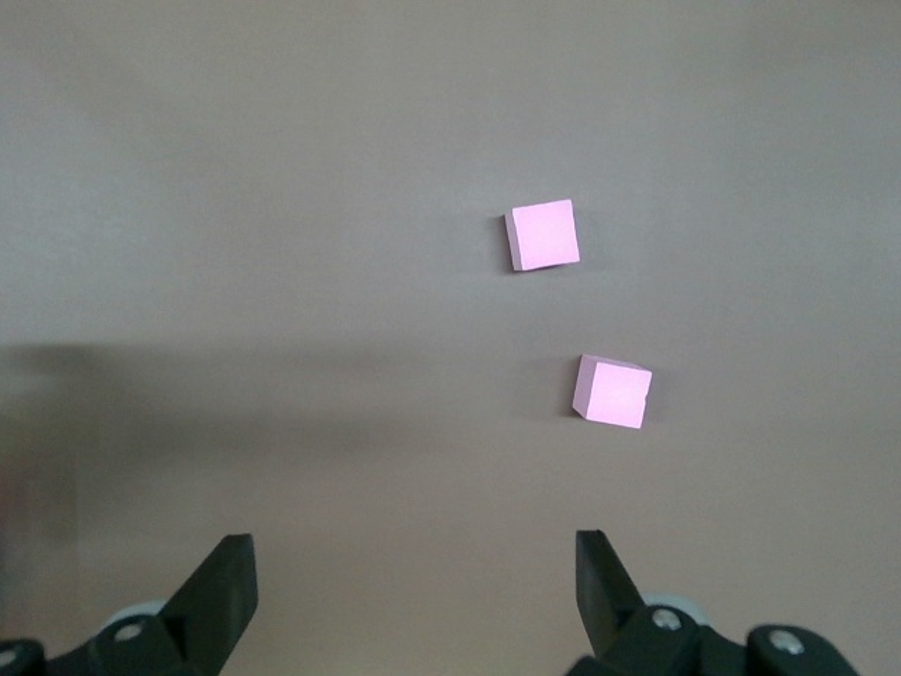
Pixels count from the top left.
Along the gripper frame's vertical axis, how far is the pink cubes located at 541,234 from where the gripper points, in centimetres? The up/down move of the end effector in its own frame that lines it up with the pink cubes located at 541,234 is 12.1cm up.
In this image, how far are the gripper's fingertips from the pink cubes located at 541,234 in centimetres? The gap between the jaw tips and the pink cubes located at 541,234 is about 43.4cm.
